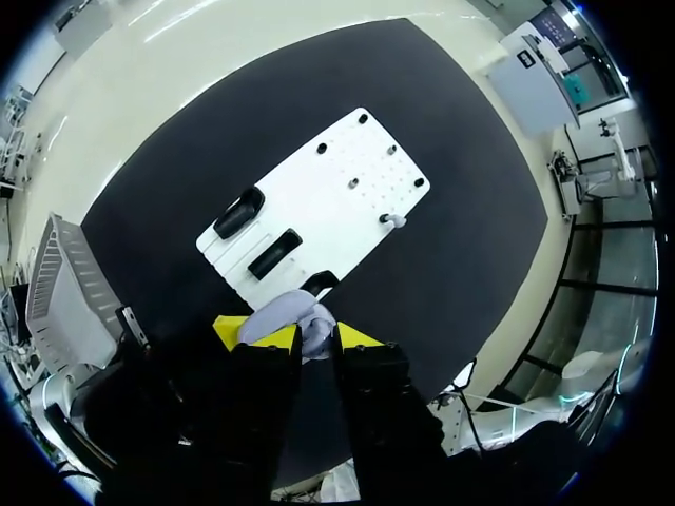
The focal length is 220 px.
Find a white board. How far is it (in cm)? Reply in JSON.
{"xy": [310, 195], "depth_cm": 26.7}
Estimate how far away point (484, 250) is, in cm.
32.7
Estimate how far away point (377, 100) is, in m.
0.291
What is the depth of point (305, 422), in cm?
26.8
